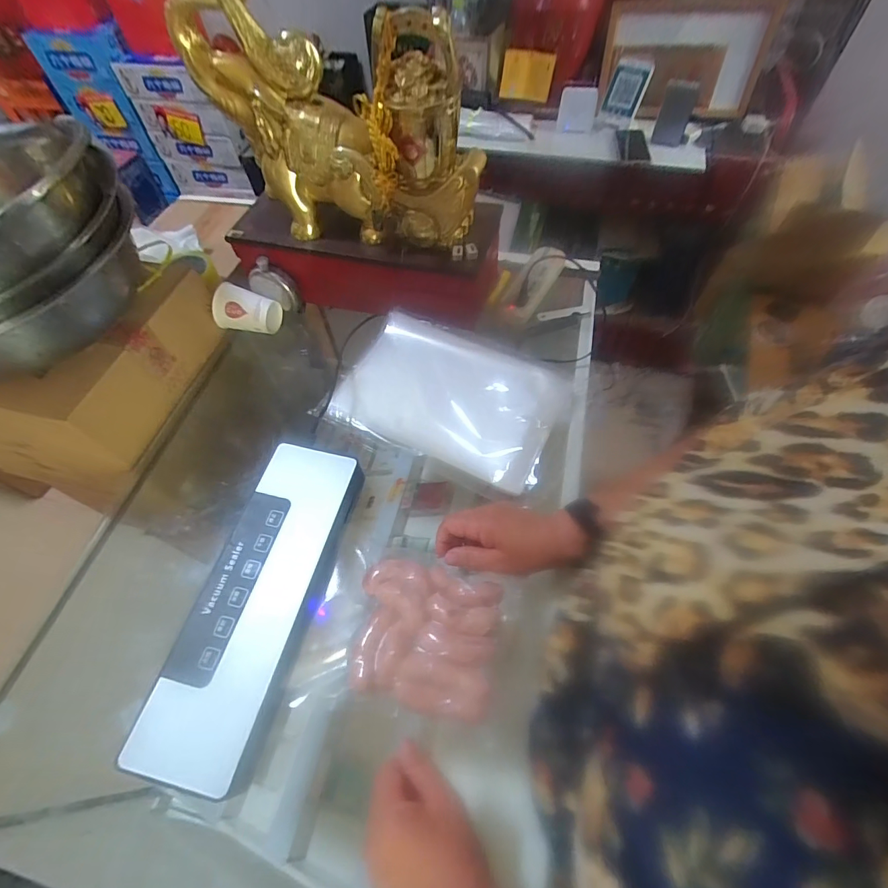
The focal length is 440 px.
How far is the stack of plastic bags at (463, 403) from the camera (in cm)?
62.7
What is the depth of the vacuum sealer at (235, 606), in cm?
48.2
